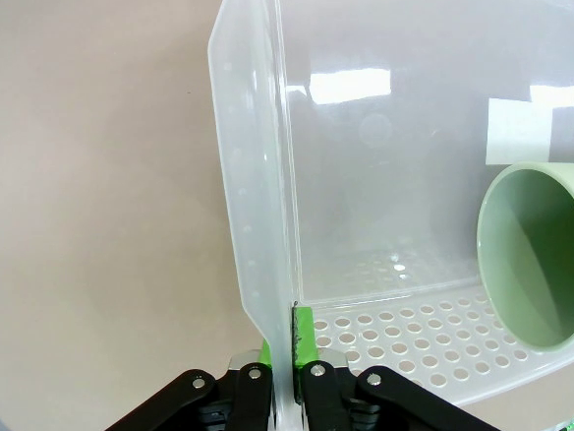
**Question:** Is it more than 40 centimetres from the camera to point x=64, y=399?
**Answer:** Nope

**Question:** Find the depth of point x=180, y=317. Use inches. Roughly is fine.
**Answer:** Estimated at 9 inches.

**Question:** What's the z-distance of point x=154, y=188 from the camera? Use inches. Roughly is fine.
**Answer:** Maybe 8 inches.

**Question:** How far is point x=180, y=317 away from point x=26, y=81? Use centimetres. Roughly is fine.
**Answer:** That's roughly 19 centimetres.

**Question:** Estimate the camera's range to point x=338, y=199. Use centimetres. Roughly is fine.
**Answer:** Looks like 20 centimetres.

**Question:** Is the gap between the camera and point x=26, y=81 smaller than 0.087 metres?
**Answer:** Nope

